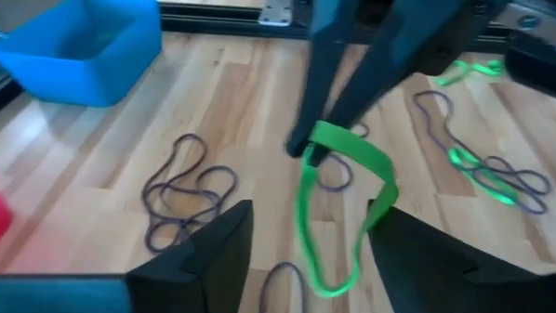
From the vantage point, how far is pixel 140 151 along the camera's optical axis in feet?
1.065

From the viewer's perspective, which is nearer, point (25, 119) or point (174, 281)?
point (174, 281)

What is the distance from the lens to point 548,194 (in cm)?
28.9

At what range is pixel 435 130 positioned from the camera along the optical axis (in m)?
0.354

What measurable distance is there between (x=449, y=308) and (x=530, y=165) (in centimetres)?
35.0

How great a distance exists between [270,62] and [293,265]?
0.313 m

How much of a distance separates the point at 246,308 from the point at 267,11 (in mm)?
476

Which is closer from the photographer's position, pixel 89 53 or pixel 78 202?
pixel 78 202

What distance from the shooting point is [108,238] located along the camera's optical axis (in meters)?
0.256

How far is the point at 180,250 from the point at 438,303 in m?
0.058

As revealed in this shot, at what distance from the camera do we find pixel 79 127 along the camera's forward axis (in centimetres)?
35.0

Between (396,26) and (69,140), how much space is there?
1.188 feet

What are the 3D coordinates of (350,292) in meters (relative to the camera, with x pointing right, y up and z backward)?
(0.056, -0.104, -0.226)

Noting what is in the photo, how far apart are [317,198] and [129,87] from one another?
29.0 centimetres

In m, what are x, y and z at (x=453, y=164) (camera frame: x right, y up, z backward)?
(0.188, -0.009, -0.316)

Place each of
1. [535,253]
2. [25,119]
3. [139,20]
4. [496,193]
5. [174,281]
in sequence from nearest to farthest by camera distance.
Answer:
[174,281]
[535,253]
[496,193]
[25,119]
[139,20]

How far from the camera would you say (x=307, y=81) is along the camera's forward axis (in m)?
0.091

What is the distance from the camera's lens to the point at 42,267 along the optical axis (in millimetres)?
238

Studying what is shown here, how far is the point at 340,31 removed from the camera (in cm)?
9.2

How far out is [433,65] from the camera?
0.122 m

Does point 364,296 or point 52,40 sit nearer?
point 364,296

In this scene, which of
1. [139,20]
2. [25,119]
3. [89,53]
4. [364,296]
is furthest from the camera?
[89,53]

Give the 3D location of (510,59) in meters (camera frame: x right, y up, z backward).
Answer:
(0.101, 0.042, -0.127)
